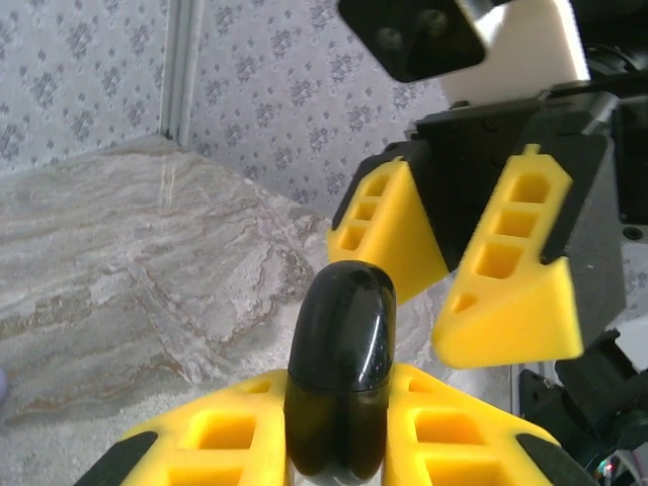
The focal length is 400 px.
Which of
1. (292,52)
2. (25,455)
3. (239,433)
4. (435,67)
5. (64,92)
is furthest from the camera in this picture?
(292,52)

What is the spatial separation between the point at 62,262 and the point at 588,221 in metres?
0.496

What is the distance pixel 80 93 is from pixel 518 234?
0.697 meters

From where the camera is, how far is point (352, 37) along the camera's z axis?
63.1cm

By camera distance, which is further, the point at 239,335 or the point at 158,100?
the point at 158,100

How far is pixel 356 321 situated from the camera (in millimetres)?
71

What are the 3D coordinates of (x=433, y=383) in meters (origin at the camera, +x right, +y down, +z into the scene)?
(0.022, 0.028, 0.078)

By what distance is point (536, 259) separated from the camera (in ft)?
0.303

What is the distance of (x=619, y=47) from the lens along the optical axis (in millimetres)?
164

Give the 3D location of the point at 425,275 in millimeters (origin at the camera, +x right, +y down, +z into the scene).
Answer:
(40, 13, 154)

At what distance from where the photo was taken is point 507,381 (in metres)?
0.506

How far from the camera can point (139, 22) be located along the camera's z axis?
2.127ft

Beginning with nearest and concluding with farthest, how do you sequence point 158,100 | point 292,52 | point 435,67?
point 435,67
point 292,52
point 158,100

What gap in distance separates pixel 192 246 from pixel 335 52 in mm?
392

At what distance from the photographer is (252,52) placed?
0.705 meters

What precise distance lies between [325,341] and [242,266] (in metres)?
0.473

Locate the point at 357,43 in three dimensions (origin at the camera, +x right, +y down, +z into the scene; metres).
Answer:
(0.057, -0.320, 0.631)

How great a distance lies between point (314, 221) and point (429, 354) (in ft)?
0.960

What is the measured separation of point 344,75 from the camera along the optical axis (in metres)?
0.660

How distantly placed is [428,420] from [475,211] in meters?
0.111

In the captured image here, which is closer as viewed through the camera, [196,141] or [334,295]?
[334,295]

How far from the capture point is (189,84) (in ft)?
2.540

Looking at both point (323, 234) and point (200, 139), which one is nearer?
point (323, 234)
